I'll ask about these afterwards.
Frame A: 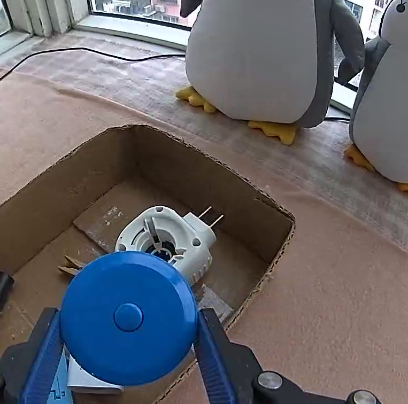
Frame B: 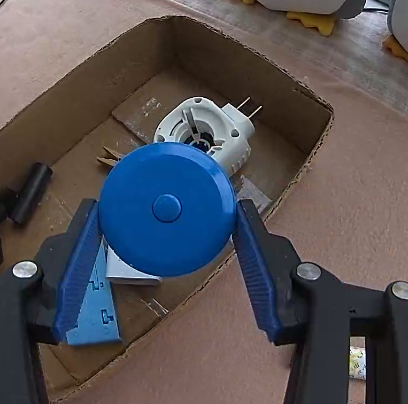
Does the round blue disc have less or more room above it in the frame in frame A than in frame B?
More

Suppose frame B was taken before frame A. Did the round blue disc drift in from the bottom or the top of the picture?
The top

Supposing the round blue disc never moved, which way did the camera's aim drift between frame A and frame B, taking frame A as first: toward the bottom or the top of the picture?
The bottom

